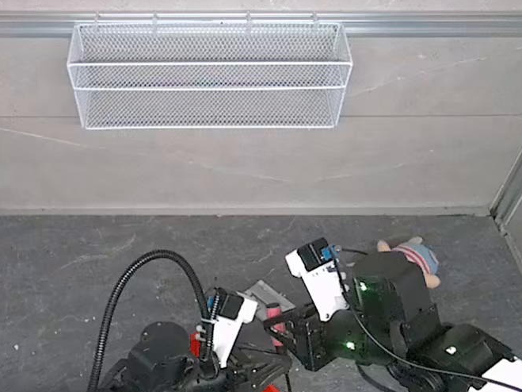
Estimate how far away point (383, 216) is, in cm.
125.5
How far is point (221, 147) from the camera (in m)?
1.15
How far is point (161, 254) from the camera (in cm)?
64.3
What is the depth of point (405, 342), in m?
0.58
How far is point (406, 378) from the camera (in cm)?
57.3
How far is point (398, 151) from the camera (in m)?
1.16
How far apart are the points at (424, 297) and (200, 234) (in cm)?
66.7
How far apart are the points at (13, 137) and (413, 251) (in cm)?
79.4
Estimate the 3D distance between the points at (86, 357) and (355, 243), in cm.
58.6
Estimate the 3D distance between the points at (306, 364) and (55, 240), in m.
0.69
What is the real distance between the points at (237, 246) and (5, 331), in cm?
47.4
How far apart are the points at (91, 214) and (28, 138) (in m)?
0.21
